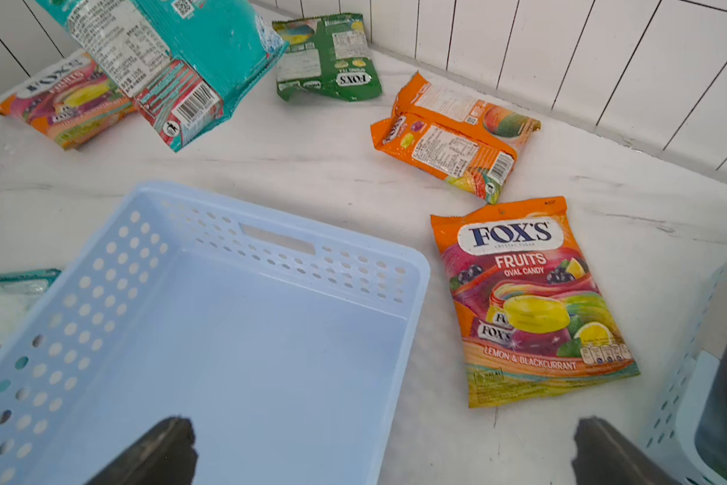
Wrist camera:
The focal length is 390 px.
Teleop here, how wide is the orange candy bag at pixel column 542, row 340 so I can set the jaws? About 12.3 cm.
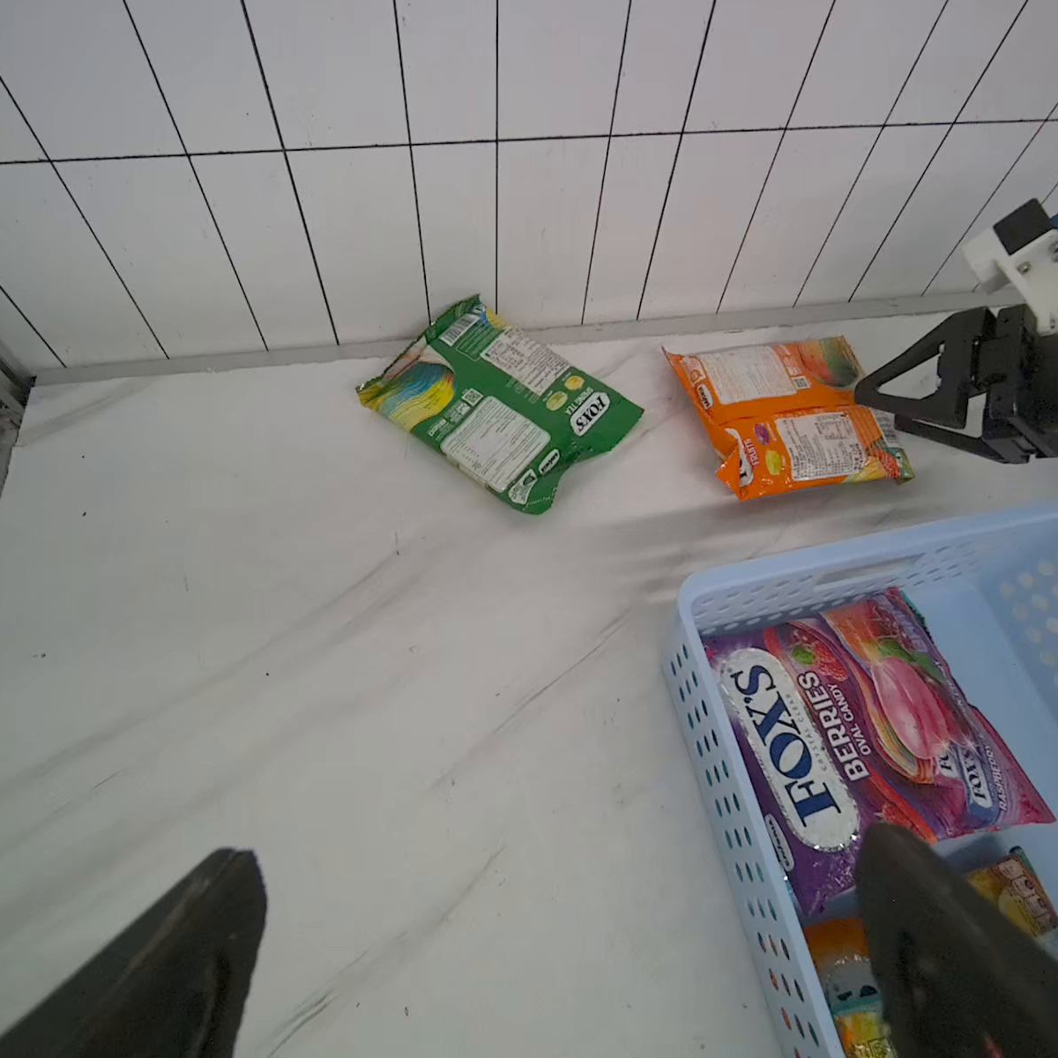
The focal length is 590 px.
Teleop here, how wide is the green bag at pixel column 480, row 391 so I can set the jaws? About 15.8 cm.
